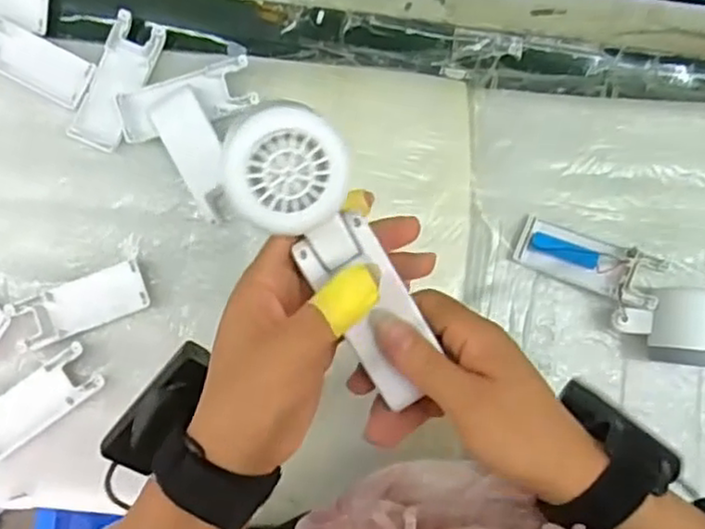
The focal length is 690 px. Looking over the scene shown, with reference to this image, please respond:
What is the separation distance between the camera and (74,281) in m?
0.528

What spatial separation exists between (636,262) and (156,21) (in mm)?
414

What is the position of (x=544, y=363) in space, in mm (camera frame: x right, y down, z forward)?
(145, 75, 521)

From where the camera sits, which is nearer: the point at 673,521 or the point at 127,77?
the point at 673,521

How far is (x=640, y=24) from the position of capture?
54.5 cm

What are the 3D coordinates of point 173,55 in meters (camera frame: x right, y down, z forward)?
(-0.141, -0.164, 0.539)

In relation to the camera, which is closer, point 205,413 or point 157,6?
point 205,413

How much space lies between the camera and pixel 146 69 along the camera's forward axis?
0.536m

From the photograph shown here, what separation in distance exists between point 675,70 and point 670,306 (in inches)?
7.39

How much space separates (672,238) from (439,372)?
0.299 meters

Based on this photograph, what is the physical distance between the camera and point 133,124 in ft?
1.733

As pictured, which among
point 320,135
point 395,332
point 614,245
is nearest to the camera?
point 320,135

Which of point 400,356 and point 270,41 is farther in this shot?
point 270,41

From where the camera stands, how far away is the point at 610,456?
12.78 inches

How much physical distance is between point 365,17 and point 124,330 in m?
0.309

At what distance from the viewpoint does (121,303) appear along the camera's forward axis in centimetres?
52.4

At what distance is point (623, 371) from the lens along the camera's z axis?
0.526 meters

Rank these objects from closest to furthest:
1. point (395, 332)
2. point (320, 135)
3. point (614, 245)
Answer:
point (320, 135) < point (395, 332) < point (614, 245)

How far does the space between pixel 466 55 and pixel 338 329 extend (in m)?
0.317

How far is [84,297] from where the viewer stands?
1.730 feet

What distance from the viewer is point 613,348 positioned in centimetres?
52.3

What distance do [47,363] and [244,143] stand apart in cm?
30.9

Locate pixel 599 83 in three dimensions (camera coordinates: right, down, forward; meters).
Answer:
(0.193, -0.142, 0.541)
